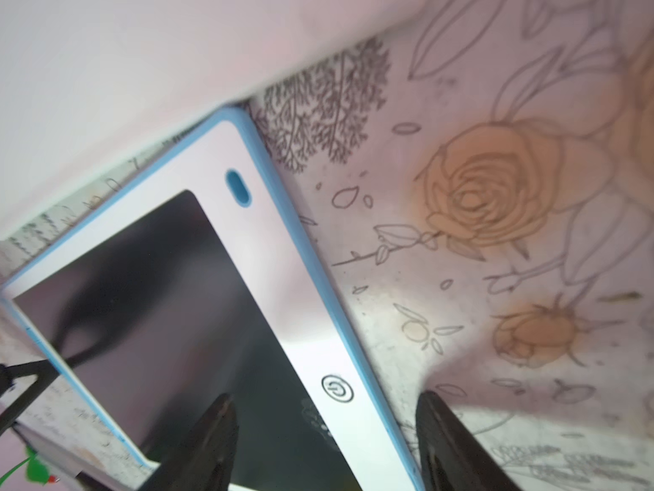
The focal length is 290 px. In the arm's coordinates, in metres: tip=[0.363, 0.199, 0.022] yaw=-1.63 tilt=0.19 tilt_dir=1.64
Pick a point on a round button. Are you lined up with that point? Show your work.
Round button: pixel (338, 389)
Spot straight below the gripper: (332, 387)
Error right in the image: about 0.002 m
Error up in the image: about 0.000 m
Image right, in the arm's axes = (cos(yaw), sin(yaw)) = (cos(-1.63), sin(-1.63)) = (-0.059, -0.998)
Image up, in the arm's axes = (-sin(yaw), cos(yaw)) = (0.998, -0.059)
Move = error right * image right + error up * image up = 0.002 * (-0.059, -0.998) + 0.000 * (0.998, -0.059) = (0.000, -0.002) m
Goal = tip + move = (0.363, 0.199) + (0.000, -0.002) = (0.363, 0.197) m
Length of the move = sqrt(0.000^2 + (-0.002)^2) = 0.002 m
Lined up (within 0.02 m)? 0.002 < 0.02, so yes
